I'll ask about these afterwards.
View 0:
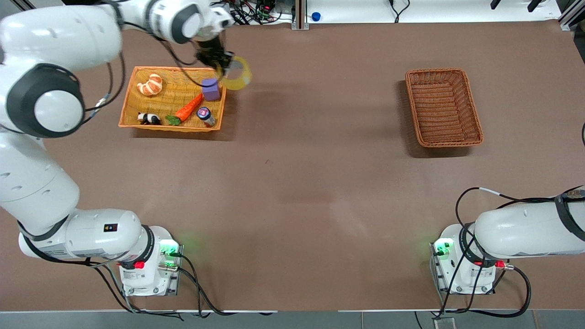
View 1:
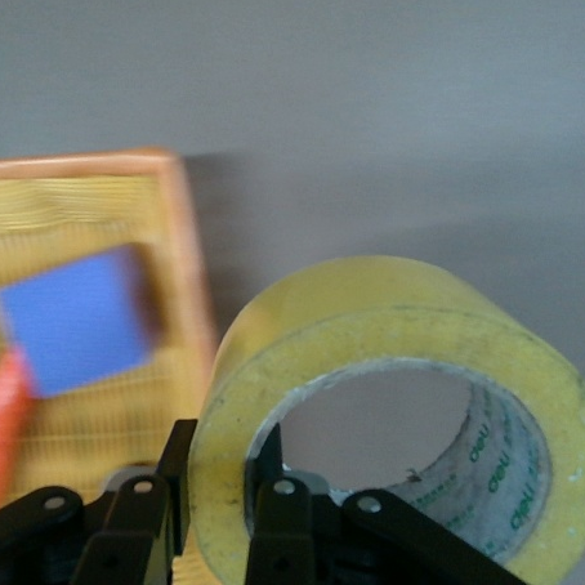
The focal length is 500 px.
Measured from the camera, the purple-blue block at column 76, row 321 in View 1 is 0.250 meters away.
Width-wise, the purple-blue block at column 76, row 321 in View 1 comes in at 0.066 meters.
